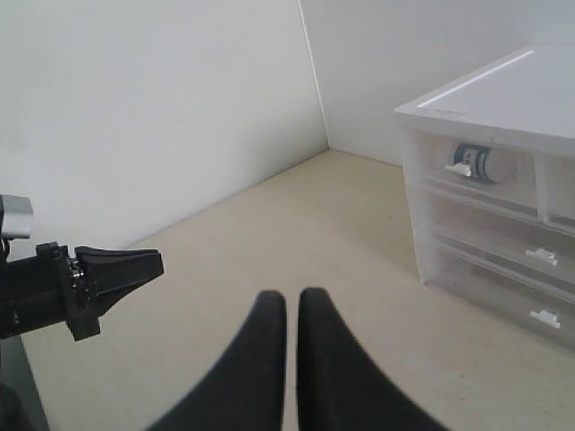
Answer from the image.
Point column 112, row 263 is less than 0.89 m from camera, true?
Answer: Yes.
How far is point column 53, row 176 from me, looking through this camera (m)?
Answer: 0.918 m.
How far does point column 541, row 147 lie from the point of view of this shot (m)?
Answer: 0.454 m.
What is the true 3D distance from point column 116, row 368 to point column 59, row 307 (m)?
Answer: 0.272 m.
